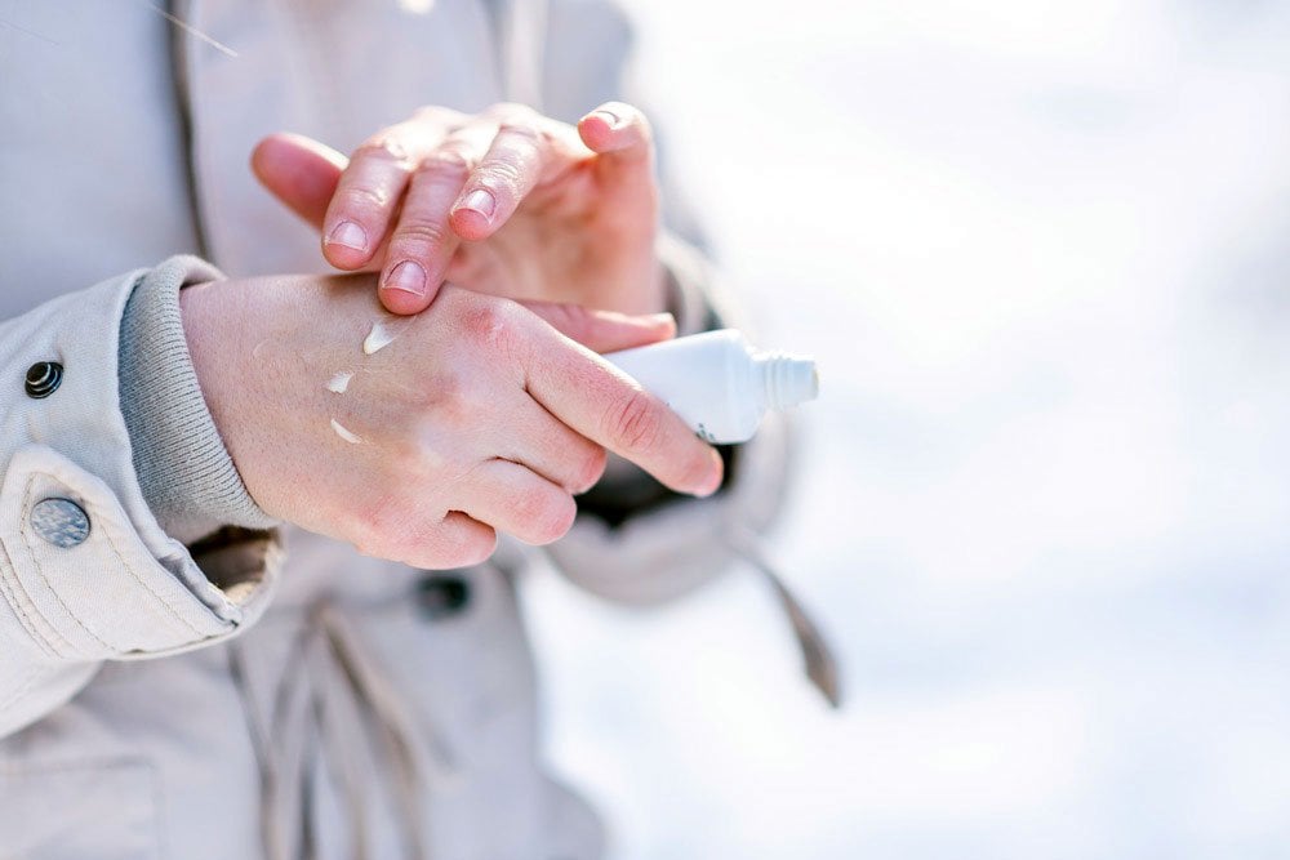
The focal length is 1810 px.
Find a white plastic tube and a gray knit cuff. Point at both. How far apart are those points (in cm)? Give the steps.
White plastic tube: pixel (719, 381), depth ~ 51.7 cm
Gray knit cuff: pixel (177, 414), depth ~ 49.1 cm
Gap across the image ~ 14.8 cm
Depth gap = 51.7 - 49.1 = 2.6 cm
Total distance = sqrt(gap across the image**2 + depth gap**2) = sqrt(14.8**2 + 2.6**2) = 15.0 cm
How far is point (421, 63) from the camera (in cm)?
64.7
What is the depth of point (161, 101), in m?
0.602
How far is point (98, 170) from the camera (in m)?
0.579
